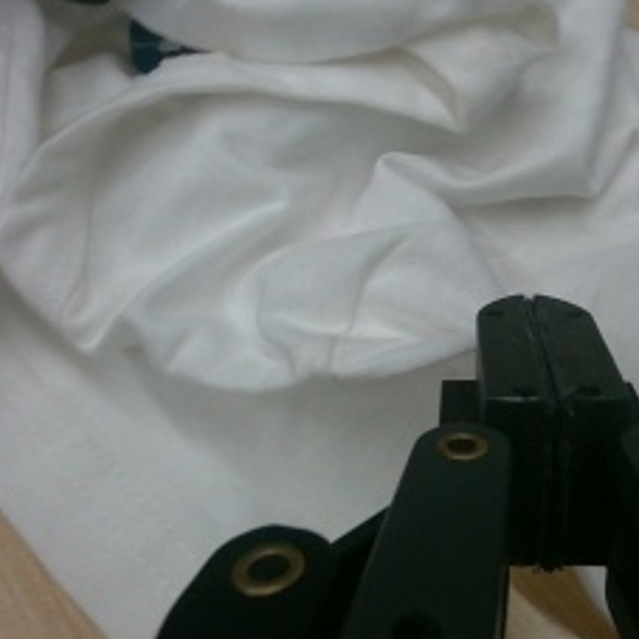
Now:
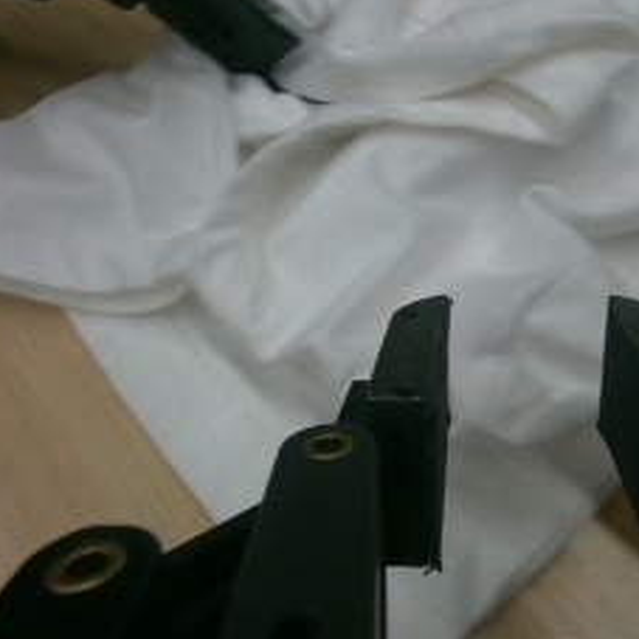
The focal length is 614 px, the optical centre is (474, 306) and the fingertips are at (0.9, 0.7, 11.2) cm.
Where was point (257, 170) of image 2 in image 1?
[84, 129]
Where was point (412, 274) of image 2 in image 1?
[257, 246]
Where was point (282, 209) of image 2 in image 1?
[114, 177]
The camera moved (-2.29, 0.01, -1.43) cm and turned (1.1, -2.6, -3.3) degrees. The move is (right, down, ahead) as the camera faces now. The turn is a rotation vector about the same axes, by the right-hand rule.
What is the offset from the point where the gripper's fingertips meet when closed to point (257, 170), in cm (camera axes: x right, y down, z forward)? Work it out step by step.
Match in image 1: (84, 129)
Lens distortion: small
Without the rotation = (84, 129) rotated by (-1.1, 2.6, 3.3) degrees = (134, 126)
Shift in x = 134 − 257 = -123 px
Pixels from centre = 134 − 474 = -340 px
Depth = (focal length × move right − pixels from centre × move ahead) ÷ shift = (614 × (-2.29) − (-340) × (-1.43)) ÷ (-123) = (-1406.06 − 486.2) ÷ (-123) = -1892.26 ÷ (-123) = 15.4 cm
Right of the camera = (x − centre x) × depth ÷ focal length = (257 − 474) × 15.4 ÷ 614 = -5.4 cm
Down from the camera = (y − centre y) × depth ÷ focal length = (170 − 306) × 15.4 ÷ 614 = -3.4 cm
Offset = (right, down, depth) − fingertips = (-5.4, -3.4, 15.4) − (0.9, 0.7, 11.2) = (-6.3, -4.1, 4.2) cm
Between the fingers? no
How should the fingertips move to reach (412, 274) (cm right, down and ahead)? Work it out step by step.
Match in image 1: (257, 246)
Lens distortion: small
Without the rotation = (257, 246) rotated by (-1.1, 2.6, 3.3) degrees = (292, 247)
Shift in x = 292 − 412 = -120 px
Pixels from centre = 292 − 474 = -182 px
Depth = (focal length × move right − pixels from centre × move ahead) ÷ shift = (614 × (-2.29) − (-182) × (-1.43)) ÷ (-120) = (-1406.06 − 260.26) ÷ (-120) = -1666.32 ÷ (-120) = 13.9 cm
Right of the camera = (x − centre x) × depth ÷ focal length = (412 − 474) × 13.9 ÷ 614 = -1.4 cm
Down from the camera = (y − centre y) × depth ÷ focal length = (274 − 306) × 13.9 ÷ 614 = -0.7 cm
Offset = (right, down, depth) − fingertips = (-1.4, -0.7, 13.9) − (0.9, 0.7, 11.2) = (-2.3, -1.4, 2.7) cm
Between the fingers? no
